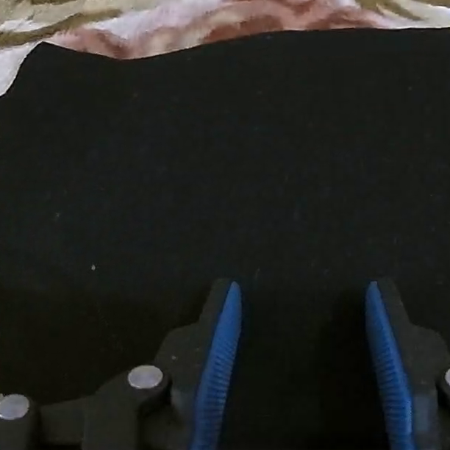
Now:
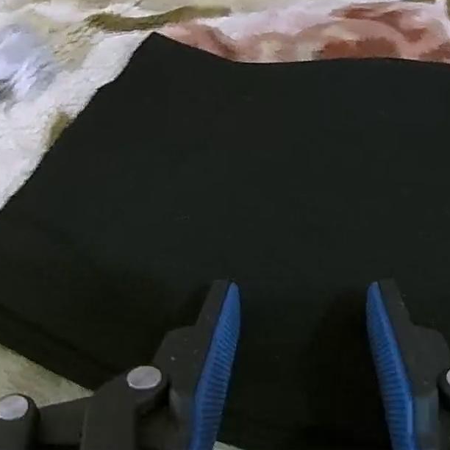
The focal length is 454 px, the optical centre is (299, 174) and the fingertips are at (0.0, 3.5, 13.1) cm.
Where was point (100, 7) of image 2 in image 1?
out of view
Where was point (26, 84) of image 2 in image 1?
out of view
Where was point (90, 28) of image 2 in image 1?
out of view
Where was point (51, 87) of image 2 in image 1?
out of view
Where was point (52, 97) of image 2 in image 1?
out of view
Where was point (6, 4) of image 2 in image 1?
out of view
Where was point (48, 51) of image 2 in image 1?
out of view
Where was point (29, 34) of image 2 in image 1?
out of view
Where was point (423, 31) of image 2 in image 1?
[312, 2]
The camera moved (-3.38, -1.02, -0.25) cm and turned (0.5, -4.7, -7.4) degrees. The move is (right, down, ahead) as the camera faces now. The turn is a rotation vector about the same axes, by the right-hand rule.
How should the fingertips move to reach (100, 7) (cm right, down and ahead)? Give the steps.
In image 1: out of view, so can't triangulate
Estimated depth: about 22.1 cm
Right of the camera: about -11.0 cm
Down from the camera: about -9.2 cm
Offset = (right, down, depth) - fingertips = (-11.0, -9.2, 22.1) - (0.0, 3.5, 13.1) = (-11.0, -12.7, 9.0) cm
Would closing now pinch that exact spot? no
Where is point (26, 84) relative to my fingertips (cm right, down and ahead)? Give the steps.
In image 1: out of view, so can't triangulate
Estimated depth: about 16.9 cm
Right of the camera: about -11.9 cm
Down from the camera: about -3.9 cm
Offset = (right, down, depth) - fingertips = (-11.9, -3.9, 16.9) - (0.0, 3.5, 13.1) = (-11.9, -7.4, 3.8) cm
Would closing now pinch that exact spot? no
